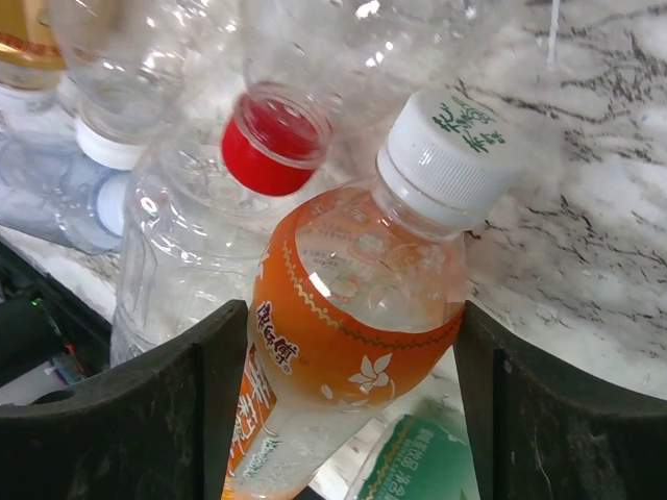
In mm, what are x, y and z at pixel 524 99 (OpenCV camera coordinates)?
(57, -45, 130)

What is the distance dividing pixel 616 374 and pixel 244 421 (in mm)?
130

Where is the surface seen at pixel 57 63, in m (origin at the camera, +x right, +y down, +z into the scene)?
(-0.112, -0.076, 0.193)

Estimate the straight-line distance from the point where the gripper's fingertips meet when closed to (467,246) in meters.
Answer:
0.049

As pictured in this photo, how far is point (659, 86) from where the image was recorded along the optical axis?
0.109 m

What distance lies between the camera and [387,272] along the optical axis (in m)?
0.115

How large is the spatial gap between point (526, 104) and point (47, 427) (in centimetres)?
13.4

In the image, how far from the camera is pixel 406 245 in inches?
4.59

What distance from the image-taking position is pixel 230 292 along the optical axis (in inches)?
10.19

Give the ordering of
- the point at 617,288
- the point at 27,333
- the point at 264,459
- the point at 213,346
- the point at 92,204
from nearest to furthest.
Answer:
the point at 213,346 < the point at 617,288 < the point at 264,459 < the point at 92,204 < the point at 27,333

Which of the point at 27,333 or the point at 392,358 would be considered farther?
the point at 27,333

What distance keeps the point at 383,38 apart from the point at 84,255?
290 mm

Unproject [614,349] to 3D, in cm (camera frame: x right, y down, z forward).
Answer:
(9.5, 3.4, 14.4)

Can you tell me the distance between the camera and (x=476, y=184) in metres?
0.099

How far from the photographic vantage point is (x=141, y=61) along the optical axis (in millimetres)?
214

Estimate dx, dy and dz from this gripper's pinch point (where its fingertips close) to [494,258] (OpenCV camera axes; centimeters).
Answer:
(5.2, -1.6, 0.8)

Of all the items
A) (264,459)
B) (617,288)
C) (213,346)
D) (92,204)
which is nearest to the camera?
(213,346)

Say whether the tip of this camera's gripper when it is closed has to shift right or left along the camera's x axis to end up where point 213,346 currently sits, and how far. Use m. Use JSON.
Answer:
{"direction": "left", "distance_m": 0.035}

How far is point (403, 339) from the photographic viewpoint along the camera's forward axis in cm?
11.5

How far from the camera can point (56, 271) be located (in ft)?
1.278

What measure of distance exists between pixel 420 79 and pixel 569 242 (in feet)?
0.235

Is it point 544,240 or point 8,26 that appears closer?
point 544,240

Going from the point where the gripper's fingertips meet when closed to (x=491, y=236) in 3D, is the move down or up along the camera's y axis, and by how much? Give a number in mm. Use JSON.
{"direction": "up", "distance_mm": 24}

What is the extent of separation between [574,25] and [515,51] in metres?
0.016

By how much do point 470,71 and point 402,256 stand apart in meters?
0.065

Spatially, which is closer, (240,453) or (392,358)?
(392,358)

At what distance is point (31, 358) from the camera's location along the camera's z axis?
1.271 ft
